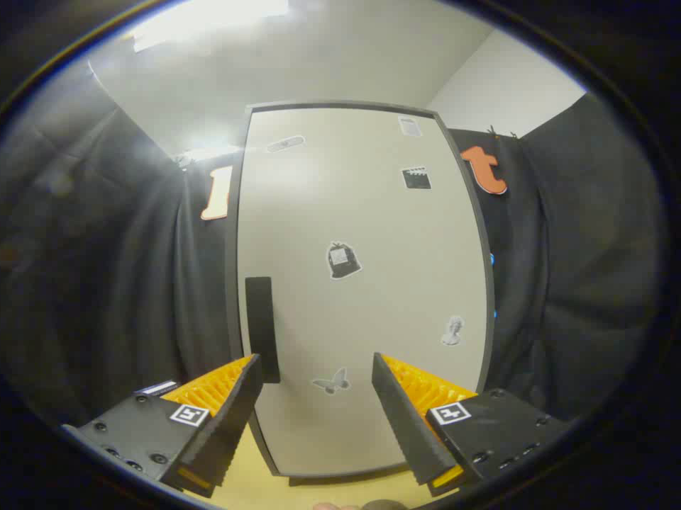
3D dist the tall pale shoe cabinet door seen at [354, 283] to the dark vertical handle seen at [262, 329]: 11.4 centimetres.
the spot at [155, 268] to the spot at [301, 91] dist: 170.8 centimetres.
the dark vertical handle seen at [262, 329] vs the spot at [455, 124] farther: The spot at [455, 124].
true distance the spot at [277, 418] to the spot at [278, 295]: 18.2 centimetres.
